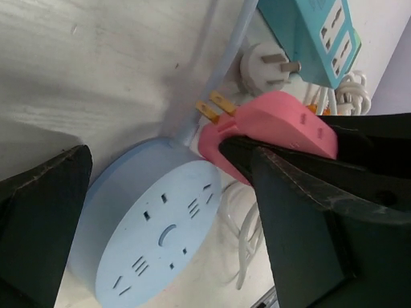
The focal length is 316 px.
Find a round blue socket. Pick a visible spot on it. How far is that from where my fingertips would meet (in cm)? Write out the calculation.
Where the fingertips would meet: pixel (169, 154), depth ≈ 14.9 cm
Round blue socket: pixel (150, 240), depth ≈ 17.1 cm
Forward = object depth − fingertip depth = 17.1 − 14.9 = 2.2 cm
Right of the fingertips ≈ -1.1 cm
Down from the fingertips ≈ 5.0 cm
Straight-line distance = √(forward² + right² + down²) = √(2.2² + (-1.1)² + 5.0²) = 5.6 cm
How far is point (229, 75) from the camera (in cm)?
21.9
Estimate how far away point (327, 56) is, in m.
0.250
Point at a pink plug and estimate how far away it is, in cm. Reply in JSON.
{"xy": [271, 127], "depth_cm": 14.8}
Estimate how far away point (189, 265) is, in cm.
30.0
